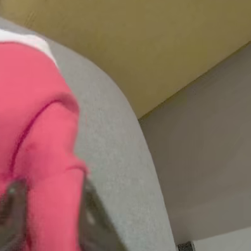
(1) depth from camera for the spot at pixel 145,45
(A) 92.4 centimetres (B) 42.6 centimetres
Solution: (B)
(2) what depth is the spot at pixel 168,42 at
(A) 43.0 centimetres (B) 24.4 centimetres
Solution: (A)
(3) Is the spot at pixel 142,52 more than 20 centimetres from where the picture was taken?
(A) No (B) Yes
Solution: (B)
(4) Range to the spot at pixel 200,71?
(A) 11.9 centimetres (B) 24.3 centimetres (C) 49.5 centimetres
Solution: (C)
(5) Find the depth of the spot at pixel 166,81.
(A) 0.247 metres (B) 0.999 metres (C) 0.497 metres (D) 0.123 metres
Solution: (C)
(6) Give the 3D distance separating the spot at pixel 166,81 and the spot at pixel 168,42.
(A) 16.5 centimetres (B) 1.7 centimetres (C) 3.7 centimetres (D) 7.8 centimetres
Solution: (D)
